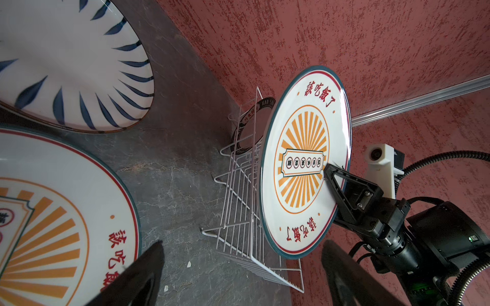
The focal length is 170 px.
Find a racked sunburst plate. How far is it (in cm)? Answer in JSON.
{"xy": [308, 136], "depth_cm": 20.9}
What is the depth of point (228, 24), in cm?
44.4
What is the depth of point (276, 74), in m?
0.588
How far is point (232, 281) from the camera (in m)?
0.375
